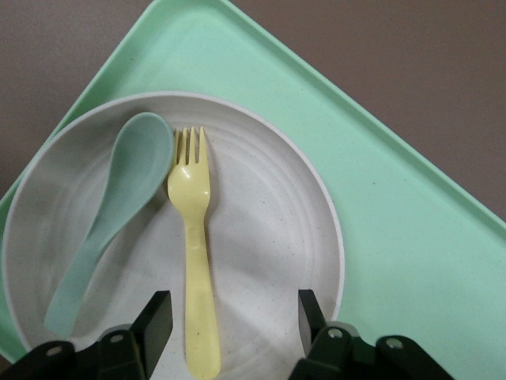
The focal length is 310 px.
Query: Which object is more distant from the gripper's fingertips, the tray at 424,245 or the fork at 188,188?
Result: tray
Query: Toward the plate at 274,237: must the tray at 424,245 shift left or right in the frame?
Result: left
Query: Someone wants to drag the spoon at 143,150 to the plate at 274,237. Do they drag it right or left in the picture?
Result: right
Query: Which way does the plate at 274,237 have to go in the picture to reach the spoon at 143,150? Up or down?
Result: up
Query: Would advancing the gripper 60mm along its pointing direction leave the fingertips short of the point level with the plate at 274,237? True or false?
Result: False.
